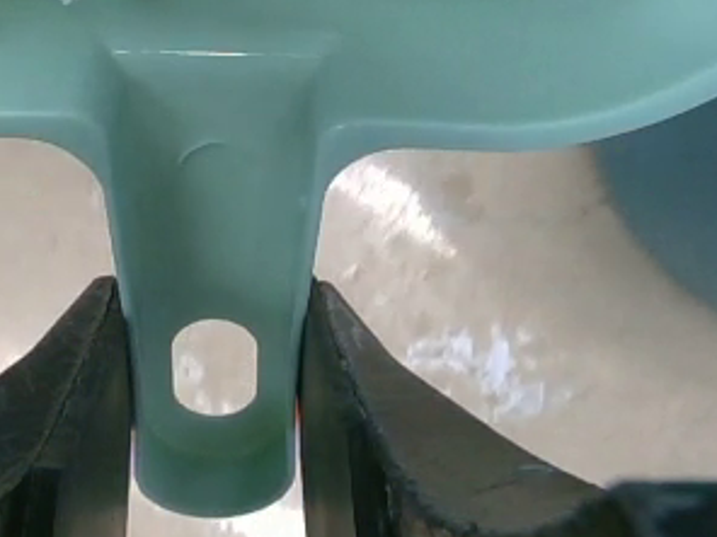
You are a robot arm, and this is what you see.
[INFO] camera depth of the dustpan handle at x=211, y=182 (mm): 118
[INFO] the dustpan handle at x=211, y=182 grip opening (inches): 1
